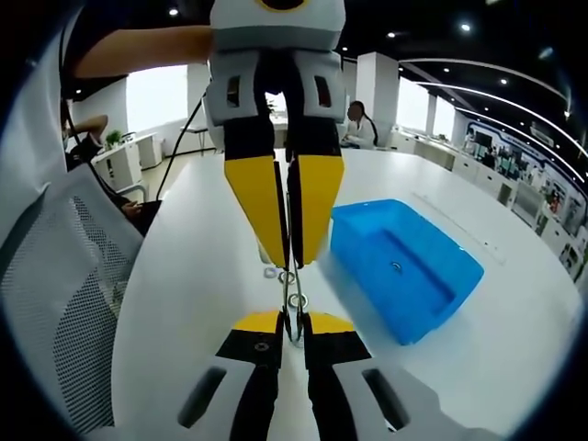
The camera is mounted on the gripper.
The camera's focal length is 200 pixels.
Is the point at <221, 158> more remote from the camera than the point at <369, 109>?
no
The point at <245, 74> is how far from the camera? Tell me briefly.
Roughly 3.2 inches from the viewpoint.
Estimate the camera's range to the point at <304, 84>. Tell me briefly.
Somewhere near 3.4 inches.
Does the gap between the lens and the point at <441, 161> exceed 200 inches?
no
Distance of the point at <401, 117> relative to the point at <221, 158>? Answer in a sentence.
My estimate is 197.7 inches.
